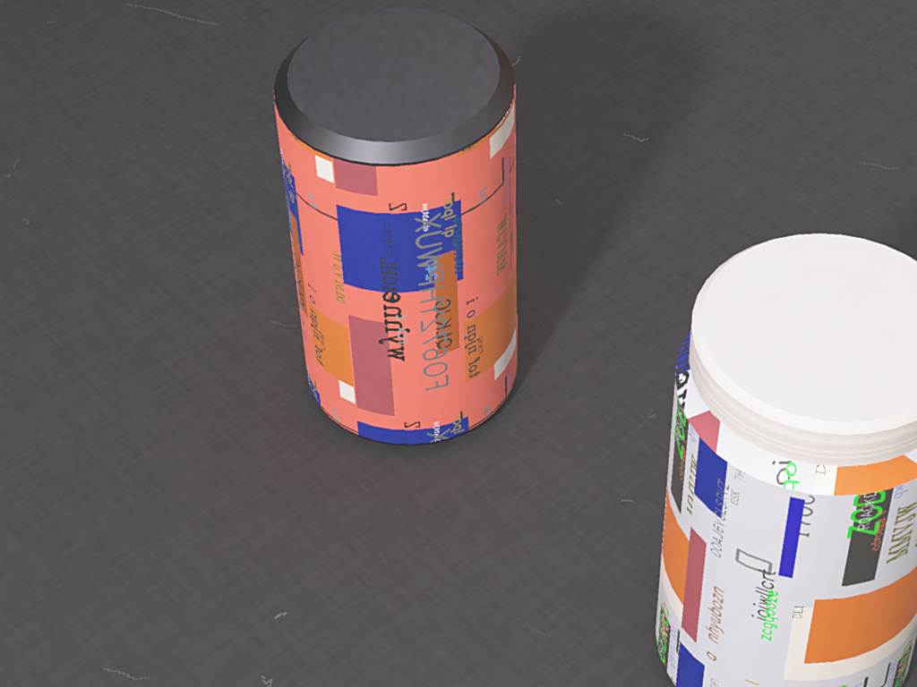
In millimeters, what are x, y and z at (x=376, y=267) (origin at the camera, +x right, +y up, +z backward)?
(-23, 21, -547)

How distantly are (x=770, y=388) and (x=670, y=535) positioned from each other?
74 millimetres

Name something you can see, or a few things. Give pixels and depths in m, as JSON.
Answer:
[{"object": "can", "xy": [402, 221], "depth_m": 0.534}]

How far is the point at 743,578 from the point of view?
48.0 cm

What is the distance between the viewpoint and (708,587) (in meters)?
0.493

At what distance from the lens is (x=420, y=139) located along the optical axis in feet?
1.703

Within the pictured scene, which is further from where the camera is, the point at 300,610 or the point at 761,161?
the point at 761,161

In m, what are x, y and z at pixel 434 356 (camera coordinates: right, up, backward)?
(-0.007, -0.004, -0.574)

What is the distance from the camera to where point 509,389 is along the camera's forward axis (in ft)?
2.009

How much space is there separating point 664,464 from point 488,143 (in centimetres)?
12.6

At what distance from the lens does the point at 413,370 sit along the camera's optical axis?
0.577m

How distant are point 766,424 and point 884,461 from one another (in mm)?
30

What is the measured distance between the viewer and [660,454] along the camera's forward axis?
0.602 m

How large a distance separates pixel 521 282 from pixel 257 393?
3.81 inches

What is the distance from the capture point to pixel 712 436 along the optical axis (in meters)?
0.460

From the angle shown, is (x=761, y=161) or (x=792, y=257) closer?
(x=792, y=257)

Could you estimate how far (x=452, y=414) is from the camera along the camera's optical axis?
0.595 meters

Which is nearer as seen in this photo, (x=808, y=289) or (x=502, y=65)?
(x=808, y=289)
